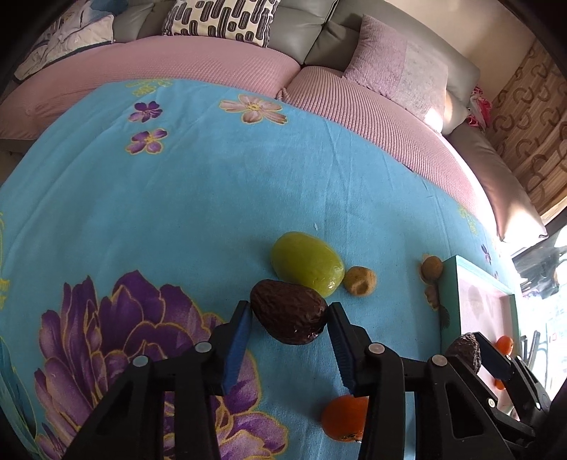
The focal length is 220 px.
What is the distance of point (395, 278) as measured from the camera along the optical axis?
184mm

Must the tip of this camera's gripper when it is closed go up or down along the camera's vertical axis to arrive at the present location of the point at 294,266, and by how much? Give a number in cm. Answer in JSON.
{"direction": "up", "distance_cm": 2.4}

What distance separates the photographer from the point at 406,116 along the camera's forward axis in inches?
17.95

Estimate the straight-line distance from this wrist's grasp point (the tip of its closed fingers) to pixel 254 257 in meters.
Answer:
0.040

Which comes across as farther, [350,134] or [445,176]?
[445,176]

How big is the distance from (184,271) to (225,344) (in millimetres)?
66

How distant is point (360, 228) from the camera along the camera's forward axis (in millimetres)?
195

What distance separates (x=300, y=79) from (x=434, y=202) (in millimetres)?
444

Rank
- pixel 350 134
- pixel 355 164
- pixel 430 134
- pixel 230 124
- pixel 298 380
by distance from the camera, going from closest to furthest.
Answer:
pixel 298 380
pixel 230 124
pixel 355 164
pixel 350 134
pixel 430 134

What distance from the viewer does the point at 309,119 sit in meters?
0.258

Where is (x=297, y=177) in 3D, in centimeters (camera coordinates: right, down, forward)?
(0.9, -6.8, 19.6)

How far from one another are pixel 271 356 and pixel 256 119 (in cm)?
24.1

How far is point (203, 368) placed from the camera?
0.065 metres

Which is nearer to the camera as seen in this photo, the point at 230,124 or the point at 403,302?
the point at 403,302

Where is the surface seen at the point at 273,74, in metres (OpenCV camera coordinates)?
(-0.032, -0.395, 0.372)

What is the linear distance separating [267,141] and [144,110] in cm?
15.5

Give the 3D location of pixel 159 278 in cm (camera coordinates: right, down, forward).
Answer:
(-7.9, 1.8, 11.7)

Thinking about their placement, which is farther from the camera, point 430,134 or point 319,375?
point 430,134

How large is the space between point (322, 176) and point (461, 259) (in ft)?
0.601

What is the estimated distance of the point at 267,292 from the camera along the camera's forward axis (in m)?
0.114

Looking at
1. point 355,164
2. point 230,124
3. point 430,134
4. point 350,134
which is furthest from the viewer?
point 430,134

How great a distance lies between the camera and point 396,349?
15.0 cm

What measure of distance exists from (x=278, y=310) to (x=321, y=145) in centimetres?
20.5

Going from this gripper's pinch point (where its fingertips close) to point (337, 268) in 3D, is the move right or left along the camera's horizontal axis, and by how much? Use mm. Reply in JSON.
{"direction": "right", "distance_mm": 32}

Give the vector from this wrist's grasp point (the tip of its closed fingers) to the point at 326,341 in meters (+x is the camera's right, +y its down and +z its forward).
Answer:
(0.027, 0.027, 0.006)

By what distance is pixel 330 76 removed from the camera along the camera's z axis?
463 mm

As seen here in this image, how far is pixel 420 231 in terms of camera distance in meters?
0.234
